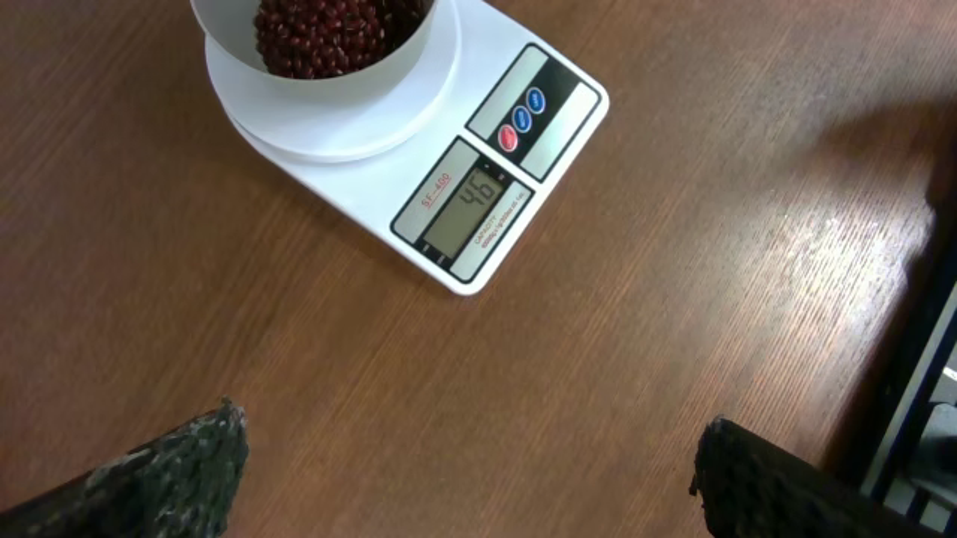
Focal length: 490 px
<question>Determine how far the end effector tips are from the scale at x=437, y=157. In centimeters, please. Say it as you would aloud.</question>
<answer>Twenty-one centimetres.</answer>
